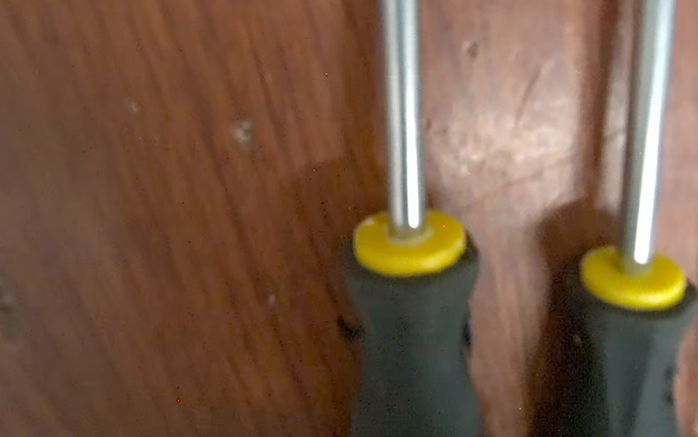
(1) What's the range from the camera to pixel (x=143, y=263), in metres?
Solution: Approx. 0.082 metres.
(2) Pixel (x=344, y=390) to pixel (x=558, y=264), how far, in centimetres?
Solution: Approx. 4.0 centimetres.
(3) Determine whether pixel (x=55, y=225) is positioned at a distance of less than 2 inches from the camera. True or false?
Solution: False.
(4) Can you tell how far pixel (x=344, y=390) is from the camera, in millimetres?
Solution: Approx. 95 millimetres.
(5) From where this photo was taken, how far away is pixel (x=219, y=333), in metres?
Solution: Approx. 0.088 metres.
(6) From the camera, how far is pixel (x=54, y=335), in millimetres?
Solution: Approx. 86 millimetres.
